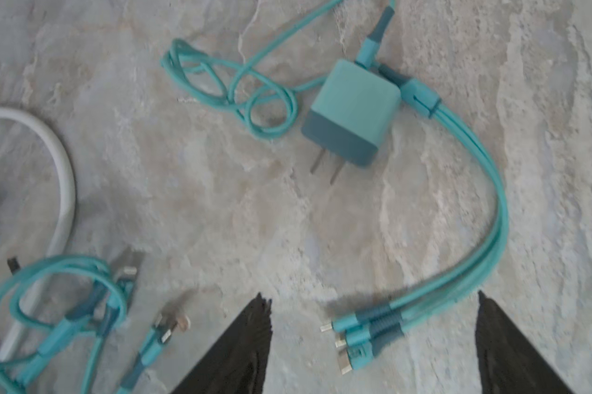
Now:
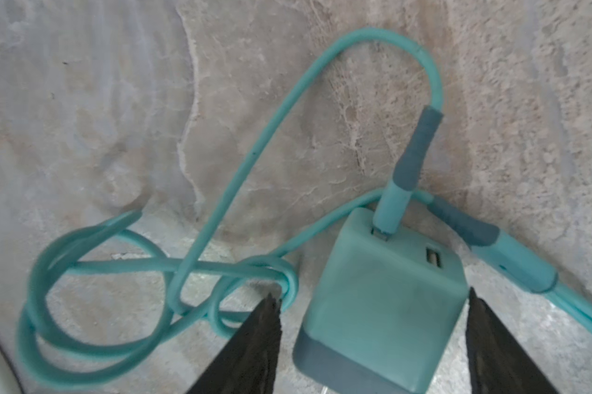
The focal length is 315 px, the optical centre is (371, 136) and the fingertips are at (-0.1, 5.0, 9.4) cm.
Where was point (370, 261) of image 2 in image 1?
[352, 70]
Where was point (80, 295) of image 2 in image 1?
[147, 124]
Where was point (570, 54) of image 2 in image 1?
[453, 5]
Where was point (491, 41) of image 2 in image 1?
out of view
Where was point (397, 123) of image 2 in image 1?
[366, 31]
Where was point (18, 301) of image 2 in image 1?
[98, 129]
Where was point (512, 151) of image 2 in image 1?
[424, 49]
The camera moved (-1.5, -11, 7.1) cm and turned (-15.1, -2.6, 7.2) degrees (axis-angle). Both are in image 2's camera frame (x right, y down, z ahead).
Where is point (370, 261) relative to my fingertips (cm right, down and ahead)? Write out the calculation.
Same point in image 1: (352, 70)
Lens distortion: small
Corrected for the turn = (352, 70) rotated by (15.1, 2.6, -7.2) degrees = (351, -21)
Disparity in y = -21 - 261 = -282 px
Pixels from centre = -21 - 136 = -157 px
Depth = (focal length * move down - pixels from centre * move ahead) / disparity = (315 * (-11) - (-157) * 7.1) / (-282) = (-3465 - (-1114.7)) / (-282) = -2350.3 / (-282) = 8.3 cm
Right of the camera ≈ 0.0 cm
Down from the camera ≈ 3.1 cm
From the fingertips = (right, down, depth) - fingertips = (0.0, 3.1, 8.3) - (-0.1, 5.0, 9.4) = (0.1, -1.9, -1.1) cm
Would the fingertips close on that exact spot? no
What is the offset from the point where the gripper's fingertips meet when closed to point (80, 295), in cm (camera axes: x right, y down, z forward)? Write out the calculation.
Same point in image 1: (147, 124)
Lens distortion: small
Corrected for the turn = (147, 124) rotated by (15.1, 2.6, -7.2) degrees = (156, 68)
Disparity in y = 68 - 295 = -227 px
Pixels from centre = 68 - 136 = -68 px
Depth = (focal length * move down - pixels from centre * move ahead) / disparity = (315 * (-11) - (-68) * 7.1) / (-227) = (-3465 - (-482.8)) / (-227) = -2982.2 / (-227) = 13.1 cm
Right of the camera ≈ -12.1 cm
Down from the camera ≈ 6.1 cm
From the fingertips = (right, down, depth) - fingertips = (-12.1, 6.1, 13.1) - (-0.1, 5.0, 9.4) = (-12.0, 1.1, 3.7) cm
Would the fingertips close on that exact spot? no
